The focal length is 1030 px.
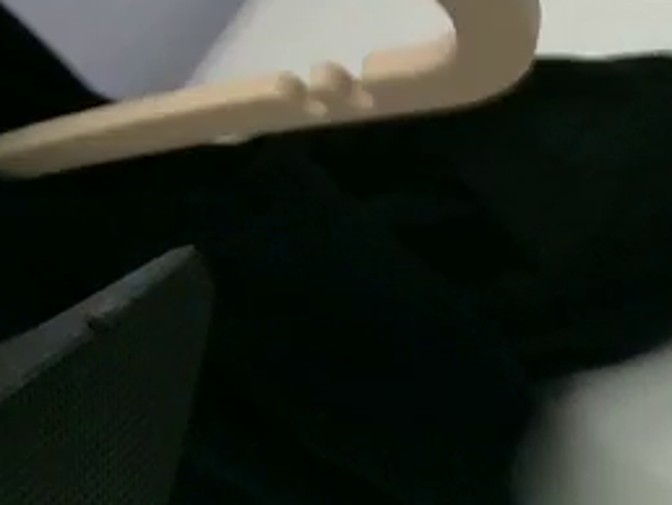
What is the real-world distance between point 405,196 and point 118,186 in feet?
0.73

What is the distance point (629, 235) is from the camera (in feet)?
1.41

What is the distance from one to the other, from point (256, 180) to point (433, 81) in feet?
0.39

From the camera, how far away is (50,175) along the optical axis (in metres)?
0.29

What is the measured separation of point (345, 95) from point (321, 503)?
18.7 centimetres

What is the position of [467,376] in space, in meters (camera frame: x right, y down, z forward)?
(0.052, 0.048, 0.404)

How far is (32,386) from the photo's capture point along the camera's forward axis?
0.345 feet

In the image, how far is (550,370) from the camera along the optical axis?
1.473 ft

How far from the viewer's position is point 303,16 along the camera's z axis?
822 mm

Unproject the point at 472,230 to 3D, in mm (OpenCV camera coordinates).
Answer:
(63, -10, 472)

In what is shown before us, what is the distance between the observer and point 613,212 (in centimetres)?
43.8

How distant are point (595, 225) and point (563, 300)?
36 millimetres

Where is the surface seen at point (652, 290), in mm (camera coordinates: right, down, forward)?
(132, 16, 420)

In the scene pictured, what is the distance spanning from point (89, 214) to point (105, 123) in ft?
0.12

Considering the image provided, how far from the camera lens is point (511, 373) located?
42.4 cm

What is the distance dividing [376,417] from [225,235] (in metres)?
0.10

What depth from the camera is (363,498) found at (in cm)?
37.9

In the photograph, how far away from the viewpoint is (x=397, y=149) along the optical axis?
20.89 inches
